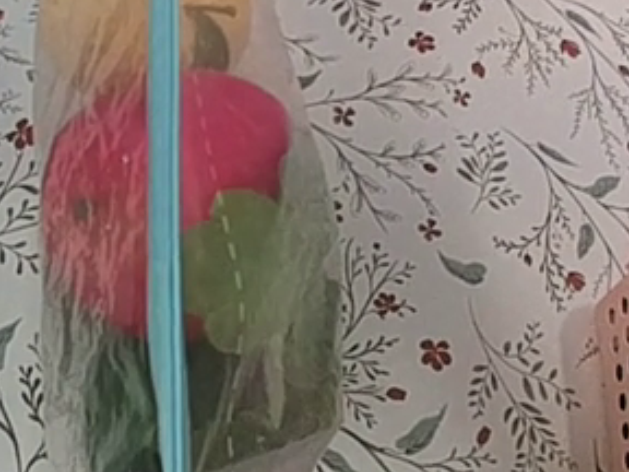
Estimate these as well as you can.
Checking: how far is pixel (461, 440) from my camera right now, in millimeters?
355 mm from the camera.
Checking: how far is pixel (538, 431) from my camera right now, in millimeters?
361 mm from the camera.
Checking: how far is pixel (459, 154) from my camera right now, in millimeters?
424 mm from the camera.
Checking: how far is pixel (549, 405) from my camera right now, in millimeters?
367 mm from the camera.
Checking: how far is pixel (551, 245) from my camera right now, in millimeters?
406 mm from the camera.
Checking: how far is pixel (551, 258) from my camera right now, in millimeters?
403 mm from the camera.
